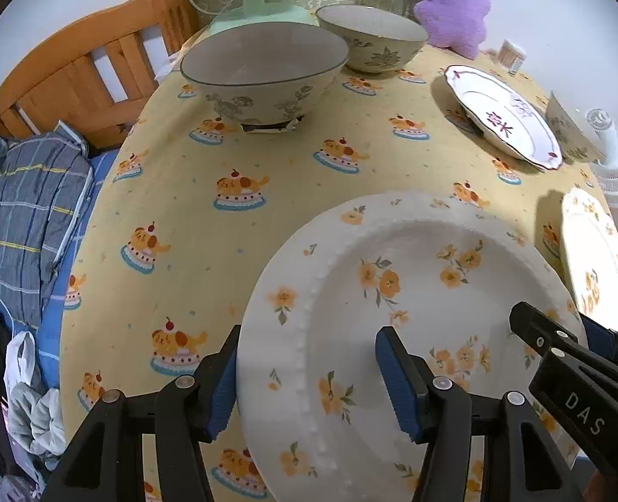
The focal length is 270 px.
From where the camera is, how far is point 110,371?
12.7 centimetres

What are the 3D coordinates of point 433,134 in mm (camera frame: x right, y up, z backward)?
(118, 113, -218)

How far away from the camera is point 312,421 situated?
0.259 feet

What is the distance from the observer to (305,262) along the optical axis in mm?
113

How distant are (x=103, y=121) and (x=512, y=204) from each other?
0.919 metres

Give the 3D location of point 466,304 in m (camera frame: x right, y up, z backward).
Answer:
(0.090, -0.030, -0.130)

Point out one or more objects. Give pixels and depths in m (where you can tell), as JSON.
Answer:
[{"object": "wooden chair", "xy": [71, 83]}, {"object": "round table", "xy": [267, 166], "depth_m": 0.191}]

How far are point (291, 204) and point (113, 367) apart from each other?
16.7cm

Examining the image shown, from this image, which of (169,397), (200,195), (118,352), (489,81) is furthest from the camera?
(489,81)

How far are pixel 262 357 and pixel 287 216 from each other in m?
0.104

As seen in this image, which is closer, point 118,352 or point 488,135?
point 118,352

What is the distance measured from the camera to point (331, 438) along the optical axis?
0.263ft

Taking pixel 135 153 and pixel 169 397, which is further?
pixel 135 153

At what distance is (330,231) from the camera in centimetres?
12.2

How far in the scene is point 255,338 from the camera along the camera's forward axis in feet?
0.311

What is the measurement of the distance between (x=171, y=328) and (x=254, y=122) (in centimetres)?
14.9

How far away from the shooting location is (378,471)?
0.078 meters

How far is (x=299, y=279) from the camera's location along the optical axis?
109mm
